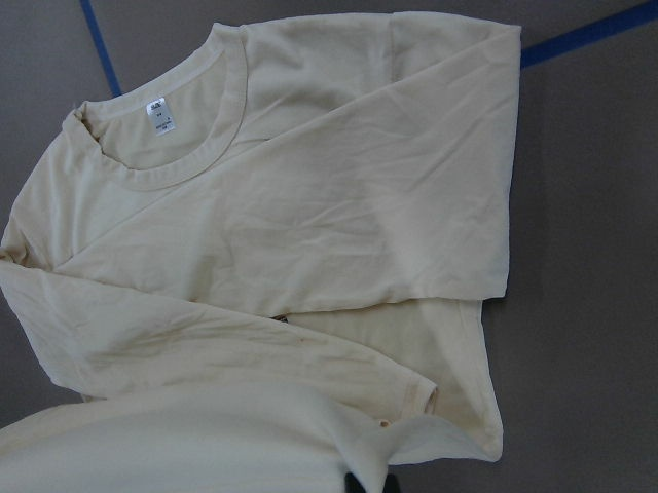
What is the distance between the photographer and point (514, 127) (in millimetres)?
279

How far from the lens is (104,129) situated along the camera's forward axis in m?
0.407

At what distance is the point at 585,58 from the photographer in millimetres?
263

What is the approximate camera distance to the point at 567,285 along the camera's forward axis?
0.290 meters

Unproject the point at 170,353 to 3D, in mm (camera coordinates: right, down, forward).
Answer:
(-143, 97, 424)

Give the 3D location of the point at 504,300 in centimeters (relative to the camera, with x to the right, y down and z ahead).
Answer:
(11.2, 3.6, 30.7)

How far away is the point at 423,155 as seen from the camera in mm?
303

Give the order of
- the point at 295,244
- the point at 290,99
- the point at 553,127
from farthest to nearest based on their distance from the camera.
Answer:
the point at 295,244 → the point at 290,99 → the point at 553,127

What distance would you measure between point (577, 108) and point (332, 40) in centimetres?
15.5

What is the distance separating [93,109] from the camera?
40.7 centimetres

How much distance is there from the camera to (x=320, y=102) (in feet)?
1.056

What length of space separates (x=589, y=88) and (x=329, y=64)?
0.157 meters

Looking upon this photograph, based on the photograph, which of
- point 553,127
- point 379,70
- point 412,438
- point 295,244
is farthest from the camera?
point 295,244

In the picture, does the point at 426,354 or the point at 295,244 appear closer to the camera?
the point at 426,354

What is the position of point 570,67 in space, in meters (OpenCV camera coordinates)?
(0.135, -0.100, 0.267)

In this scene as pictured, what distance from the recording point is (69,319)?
0.465 m

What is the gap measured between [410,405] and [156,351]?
0.764 ft

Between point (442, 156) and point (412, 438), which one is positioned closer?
point (412, 438)

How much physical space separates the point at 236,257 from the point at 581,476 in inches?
11.22

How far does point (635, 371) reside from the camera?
0.284m

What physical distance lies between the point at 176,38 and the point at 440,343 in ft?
0.982

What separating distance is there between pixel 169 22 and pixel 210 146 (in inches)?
3.90

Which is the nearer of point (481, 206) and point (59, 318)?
point (481, 206)
